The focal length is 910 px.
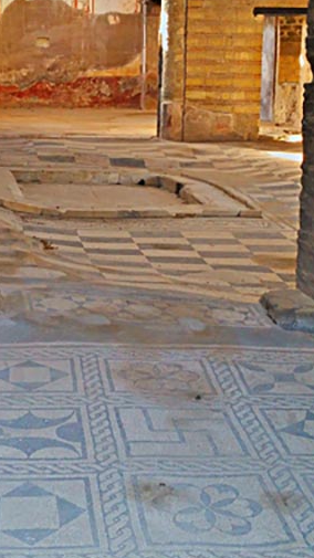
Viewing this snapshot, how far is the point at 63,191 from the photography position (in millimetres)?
8221

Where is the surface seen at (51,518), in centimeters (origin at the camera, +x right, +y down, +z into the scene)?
(-28, 63, 245)

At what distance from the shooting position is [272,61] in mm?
15707

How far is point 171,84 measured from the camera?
11882 millimetres

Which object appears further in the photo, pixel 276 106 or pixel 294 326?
pixel 276 106

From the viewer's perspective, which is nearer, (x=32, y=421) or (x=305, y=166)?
(x=32, y=421)

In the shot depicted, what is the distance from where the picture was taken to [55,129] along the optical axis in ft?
42.5

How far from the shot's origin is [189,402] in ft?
10.6

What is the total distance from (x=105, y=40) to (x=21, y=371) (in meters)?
14.6

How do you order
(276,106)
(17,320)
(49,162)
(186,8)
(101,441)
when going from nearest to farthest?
(101,441)
(17,320)
(49,162)
(186,8)
(276,106)

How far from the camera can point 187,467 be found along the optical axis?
2.76 m

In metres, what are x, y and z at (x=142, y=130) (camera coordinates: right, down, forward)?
(-0.22, -2.18, 13.31)

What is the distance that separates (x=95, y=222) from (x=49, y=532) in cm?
474

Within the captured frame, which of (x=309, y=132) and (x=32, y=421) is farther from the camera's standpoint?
(x=309, y=132)

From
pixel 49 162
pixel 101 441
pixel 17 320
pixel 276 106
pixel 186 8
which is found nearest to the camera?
pixel 101 441

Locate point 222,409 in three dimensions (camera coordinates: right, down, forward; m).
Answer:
(0.23, 0.45, 3.19)

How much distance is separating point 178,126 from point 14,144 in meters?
2.30

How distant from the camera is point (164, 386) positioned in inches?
133

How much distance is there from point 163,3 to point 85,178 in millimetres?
4162

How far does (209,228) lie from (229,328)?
282 centimetres

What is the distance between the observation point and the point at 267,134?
13370mm

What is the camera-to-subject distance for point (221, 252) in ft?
19.6

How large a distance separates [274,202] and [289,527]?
5.55 metres
